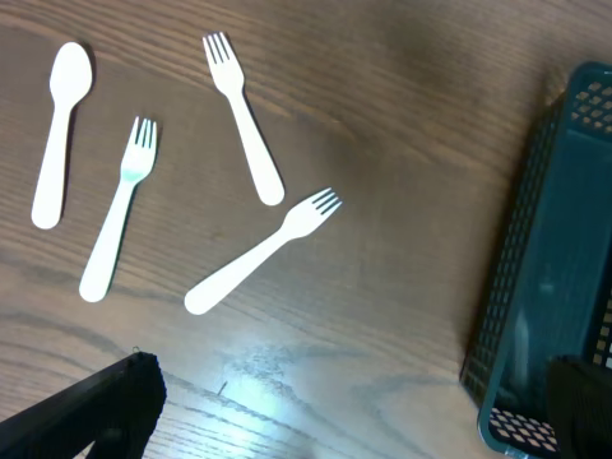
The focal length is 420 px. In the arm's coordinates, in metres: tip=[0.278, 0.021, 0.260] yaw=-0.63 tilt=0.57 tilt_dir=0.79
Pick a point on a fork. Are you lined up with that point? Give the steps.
Fork: pixel (305, 217)
Where the gripper would land: (319, 301)
Error right in the picture ≈ -0.014 m
Error up in the picture ≈ 0.073 m
Picture right, in the arm's axes = (cos(yaw), sin(yaw)) = (cos(-0.63), sin(-0.63)) = (0.808, -0.589)
Picture up, in the arm's axes = (-sin(yaw), cos(yaw)) = (0.589, 0.808)
Move = error right × picture right + error up × picture up = -0.014 × (0.808, -0.589) + 0.073 × (0.589, 0.808) = (0.032, 0.067) m
Goal = tip + move = (0.278, 0.021) + (0.032, 0.067) = (0.310, 0.088) m
Distance to move = √(0.032² + 0.067²) = 0.074 m
Lined up (within 0.02 m)? 0.074 ≥ 0.02, so no
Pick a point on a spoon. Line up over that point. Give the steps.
Spoon: pixel (70, 78)
Where the gripper would land: (319, 301)
Error right in the picture ≈ -0.221 m
Error up in the picture ≈ 0.191 m
Picture right, in the arm's axes = (cos(yaw), sin(yaw)) = (cos(-0.63), sin(-0.63)) = (0.808, -0.589)
Picture up, in the arm's axes = (-sin(yaw), cos(yaw)) = (0.589, 0.808)
Move = error right × picture right + error up × picture up = -0.221 × (0.808, -0.589) + 0.191 × (0.589, 0.808) = (-0.066, 0.284) m
Goal = tip + move = (0.278, 0.021) + (-0.066, 0.284) = (0.212, 0.305) m
Distance to move = √((-0.066)² + 0.284²) = 0.292 m
Lined up already (within 0.02 m)? 0.292 ≥ 0.02, so no
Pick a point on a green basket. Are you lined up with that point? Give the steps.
Green basket: pixel (592, 272)
Where the gripper would land: (319, 301)
Error right in the picture ≈ 0.253 m
Error up in the picture ≈ 0.028 m
Picture right, in the arm's axes = (cos(yaw), sin(yaw)) = (cos(-0.63), sin(-0.63)) = (0.808, -0.589)
Picture up, in the arm's axes = (-sin(yaw), cos(yaw)) = (0.589, 0.808)
Move = error right × picture right + error up × picture up = 0.253 × (0.808, -0.589) + 0.028 × (0.589, 0.808) = (0.221, -0.126) m
Goal = tip + move = (0.278, 0.021) + (0.221, -0.126) = (0.499, -0.105) m
Distance to move = √(0.221² + (-0.126)²) = 0.254 m
Lined up (within 0.02 m)? 0.254 ≥ 0.02, so no
